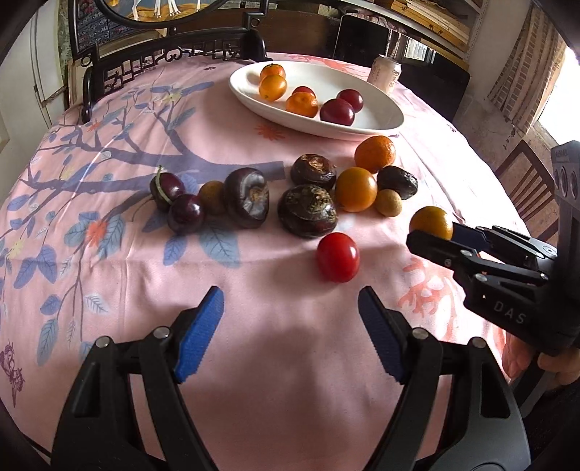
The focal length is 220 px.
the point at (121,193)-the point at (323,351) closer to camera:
The point at (323,351)
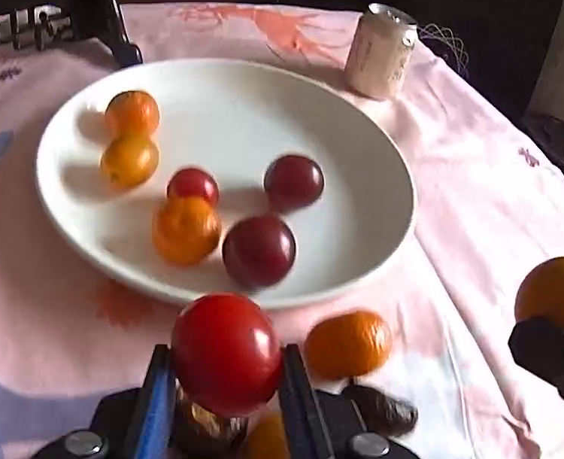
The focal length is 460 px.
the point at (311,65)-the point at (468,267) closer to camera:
The point at (468,267)
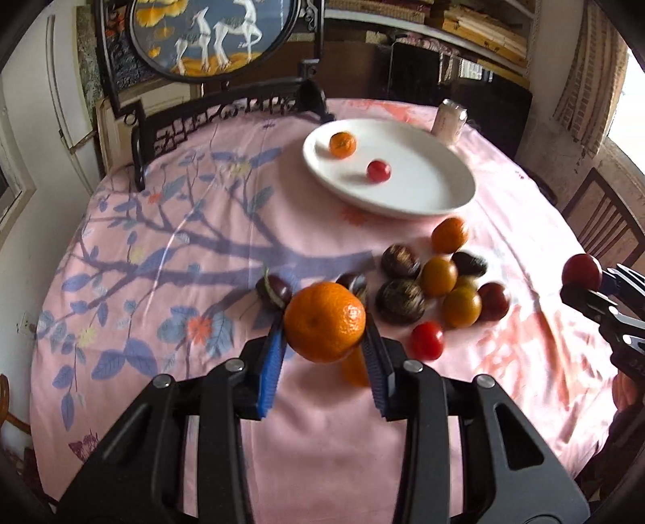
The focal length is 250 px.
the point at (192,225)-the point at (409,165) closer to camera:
The point at (192,225)
